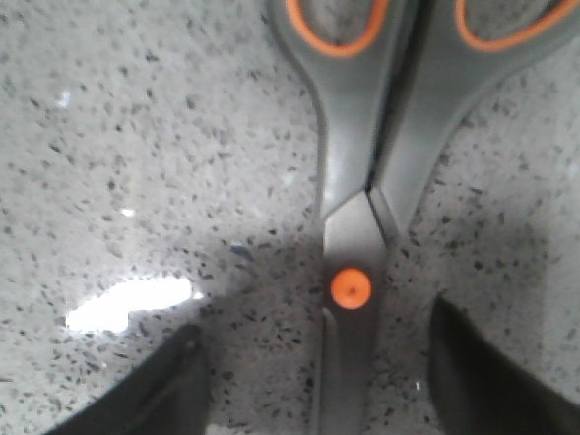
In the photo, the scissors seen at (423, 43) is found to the right of the gripper.
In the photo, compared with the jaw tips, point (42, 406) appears lower.
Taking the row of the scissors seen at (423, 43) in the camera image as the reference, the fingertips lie below it.
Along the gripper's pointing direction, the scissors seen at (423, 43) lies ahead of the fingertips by 20 millimeters.
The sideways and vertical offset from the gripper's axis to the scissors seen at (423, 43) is 22 millimeters to the right and 70 millimeters up.
